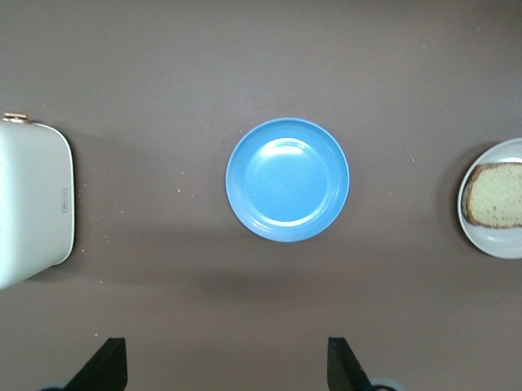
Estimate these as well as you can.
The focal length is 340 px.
Suppose a hand presses on the camera-view left side of the white toaster and shoves it sideways; will the white toaster go away from the gripper or toward the gripper? -> toward the gripper
Is more or less of the white toaster found on the photo's left half than on its right half? -> more
